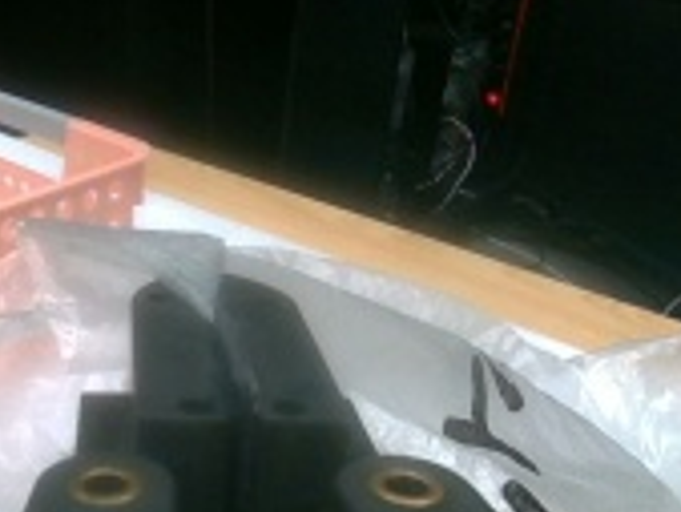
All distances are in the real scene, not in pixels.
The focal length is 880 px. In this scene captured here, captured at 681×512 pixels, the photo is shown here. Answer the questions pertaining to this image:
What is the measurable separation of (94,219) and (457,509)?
0.343 metres

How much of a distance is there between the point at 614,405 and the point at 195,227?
0.953 ft

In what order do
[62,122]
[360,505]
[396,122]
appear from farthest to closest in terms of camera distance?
[396,122]
[62,122]
[360,505]

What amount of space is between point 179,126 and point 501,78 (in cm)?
86.6

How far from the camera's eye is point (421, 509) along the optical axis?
0.071 m

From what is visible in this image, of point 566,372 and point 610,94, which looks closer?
point 566,372

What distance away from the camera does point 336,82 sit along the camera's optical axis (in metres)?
1.743

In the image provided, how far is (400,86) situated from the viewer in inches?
73.51

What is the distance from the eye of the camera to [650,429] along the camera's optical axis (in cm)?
32.9

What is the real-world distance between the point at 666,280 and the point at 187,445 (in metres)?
1.917

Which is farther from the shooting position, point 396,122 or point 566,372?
point 396,122

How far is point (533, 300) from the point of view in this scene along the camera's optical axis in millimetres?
515

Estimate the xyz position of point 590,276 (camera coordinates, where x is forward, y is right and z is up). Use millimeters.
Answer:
(1922, 484, -46)

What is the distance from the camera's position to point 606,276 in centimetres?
193.1

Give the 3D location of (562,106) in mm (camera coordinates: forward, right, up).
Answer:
(2082, 459, 317)

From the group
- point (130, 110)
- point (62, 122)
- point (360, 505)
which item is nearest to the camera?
point (360, 505)

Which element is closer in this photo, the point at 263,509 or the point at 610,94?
the point at 263,509

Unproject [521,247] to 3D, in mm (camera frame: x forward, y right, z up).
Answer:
(2019, 371, 13)

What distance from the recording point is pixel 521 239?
204.8 cm

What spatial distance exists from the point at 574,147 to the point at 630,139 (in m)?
0.145

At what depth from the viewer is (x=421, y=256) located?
55.1 centimetres

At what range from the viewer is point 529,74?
2.142m

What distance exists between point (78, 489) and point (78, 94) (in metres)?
1.416
